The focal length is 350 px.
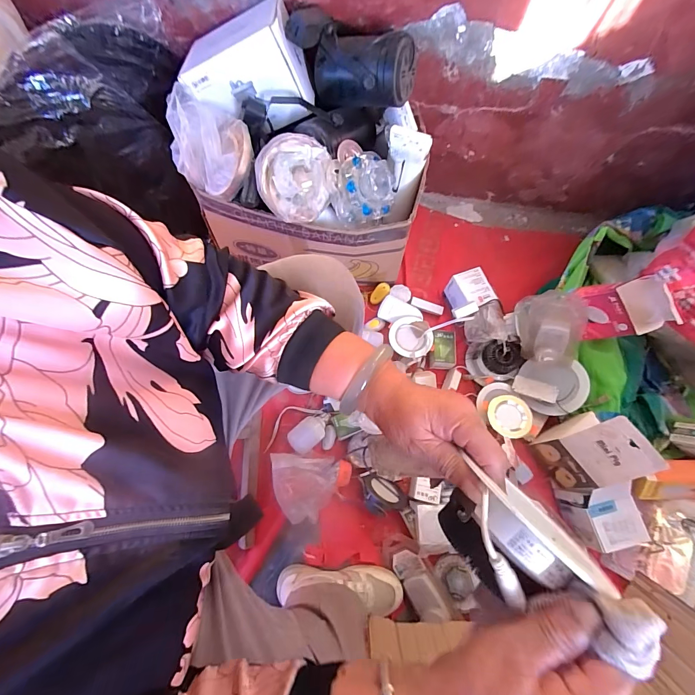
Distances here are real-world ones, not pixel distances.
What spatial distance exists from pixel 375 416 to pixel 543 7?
28.03 inches

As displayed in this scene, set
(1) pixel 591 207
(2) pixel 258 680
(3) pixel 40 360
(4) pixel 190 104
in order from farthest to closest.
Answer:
(1) pixel 591 207
(4) pixel 190 104
(2) pixel 258 680
(3) pixel 40 360

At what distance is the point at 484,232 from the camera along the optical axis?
0.976 metres

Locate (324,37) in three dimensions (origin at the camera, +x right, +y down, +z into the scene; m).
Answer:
(-0.040, -0.528, 0.591)

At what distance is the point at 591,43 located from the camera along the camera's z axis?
597 mm

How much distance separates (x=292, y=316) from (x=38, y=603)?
0.763 ft

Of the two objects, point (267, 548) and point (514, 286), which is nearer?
point (267, 548)

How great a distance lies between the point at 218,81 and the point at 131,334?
2.068 feet

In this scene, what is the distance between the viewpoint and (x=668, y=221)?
86.1 cm

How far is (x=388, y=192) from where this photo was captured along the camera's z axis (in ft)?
2.093

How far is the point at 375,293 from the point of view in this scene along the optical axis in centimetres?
87.8

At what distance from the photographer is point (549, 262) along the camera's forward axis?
0.960 metres

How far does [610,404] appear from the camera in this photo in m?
0.734

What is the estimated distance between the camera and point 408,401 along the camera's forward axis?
27.2cm

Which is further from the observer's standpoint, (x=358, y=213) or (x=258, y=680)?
(x=358, y=213)

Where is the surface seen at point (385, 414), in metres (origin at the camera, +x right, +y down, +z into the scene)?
(0.030, 0.054, 0.281)

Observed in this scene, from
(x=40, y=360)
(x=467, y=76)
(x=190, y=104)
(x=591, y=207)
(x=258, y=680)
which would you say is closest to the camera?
(x=40, y=360)

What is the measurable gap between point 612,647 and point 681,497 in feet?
2.553

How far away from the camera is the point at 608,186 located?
2.877 ft

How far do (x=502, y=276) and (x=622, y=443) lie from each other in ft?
1.648

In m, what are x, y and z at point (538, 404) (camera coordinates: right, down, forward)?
(0.420, 0.125, 0.775)

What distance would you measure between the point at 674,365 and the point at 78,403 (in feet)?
3.508
